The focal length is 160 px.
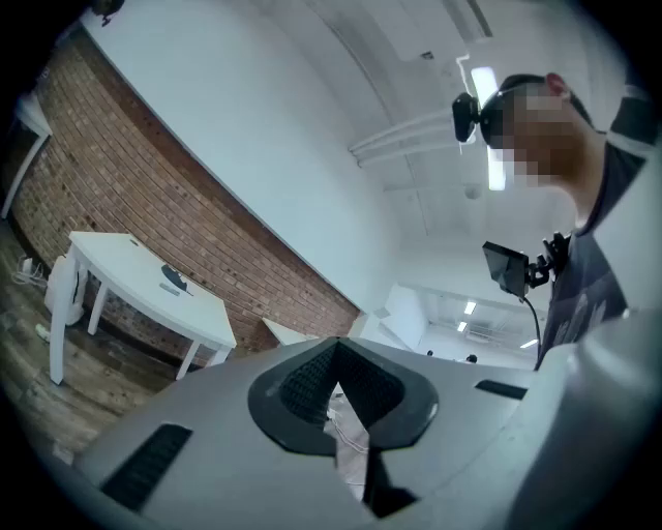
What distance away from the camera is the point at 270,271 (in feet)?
4.281

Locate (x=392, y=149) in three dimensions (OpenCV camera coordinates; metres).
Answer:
(0.631, -1.244, 1.427)

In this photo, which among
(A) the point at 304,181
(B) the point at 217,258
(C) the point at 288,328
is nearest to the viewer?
(B) the point at 217,258

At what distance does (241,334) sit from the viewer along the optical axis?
116.3cm

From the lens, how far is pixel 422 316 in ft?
15.650

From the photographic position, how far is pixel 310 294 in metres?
1.648

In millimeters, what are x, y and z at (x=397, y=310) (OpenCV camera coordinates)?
(1307, 966, 3043)

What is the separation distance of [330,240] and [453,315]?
5.287 meters

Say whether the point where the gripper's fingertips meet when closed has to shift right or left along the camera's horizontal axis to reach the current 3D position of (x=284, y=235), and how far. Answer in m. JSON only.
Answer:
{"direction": "left", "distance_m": 0.409}

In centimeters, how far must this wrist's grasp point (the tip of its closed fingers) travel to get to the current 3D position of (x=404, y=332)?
435.8

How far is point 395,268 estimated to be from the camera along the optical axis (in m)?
2.485

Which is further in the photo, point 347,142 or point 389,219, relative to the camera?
point 389,219

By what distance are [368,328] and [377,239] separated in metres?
1.337

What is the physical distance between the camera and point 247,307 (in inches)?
46.76

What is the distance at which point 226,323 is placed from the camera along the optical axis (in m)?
0.664

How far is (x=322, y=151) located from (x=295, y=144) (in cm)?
30.0

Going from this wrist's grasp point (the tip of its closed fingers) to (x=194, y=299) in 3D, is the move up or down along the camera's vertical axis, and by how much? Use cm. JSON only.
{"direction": "down", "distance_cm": 13.3}

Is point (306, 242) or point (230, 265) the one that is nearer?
point (230, 265)

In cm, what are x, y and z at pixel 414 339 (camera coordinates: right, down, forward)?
(260.7, 247.8, 451.5)

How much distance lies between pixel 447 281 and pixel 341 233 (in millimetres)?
1587

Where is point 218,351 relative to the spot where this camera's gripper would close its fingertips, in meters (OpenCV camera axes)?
(-0.480, 0.306, 0.392)

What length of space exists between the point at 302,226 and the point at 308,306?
0.863m

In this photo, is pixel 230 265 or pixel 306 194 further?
pixel 306 194

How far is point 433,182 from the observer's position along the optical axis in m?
1.703

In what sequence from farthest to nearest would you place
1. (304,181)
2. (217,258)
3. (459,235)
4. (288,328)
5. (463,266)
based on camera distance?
1. (459,235)
2. (463,266)
3. (288,328)
4. (304,181)
5. (217,258)

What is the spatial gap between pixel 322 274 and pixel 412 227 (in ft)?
6.307

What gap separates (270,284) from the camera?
4.327ft
